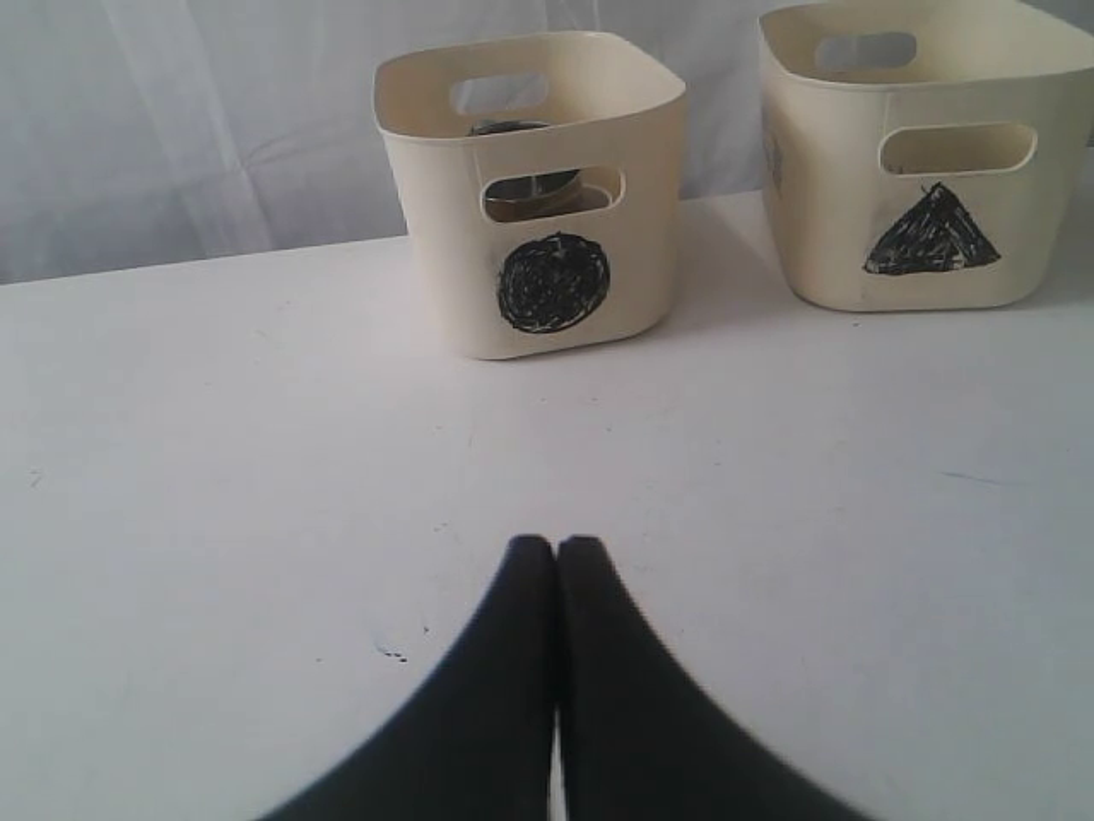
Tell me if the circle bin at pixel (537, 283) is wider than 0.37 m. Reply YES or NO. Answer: NO
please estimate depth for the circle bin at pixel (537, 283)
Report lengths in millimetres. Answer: 488 mm
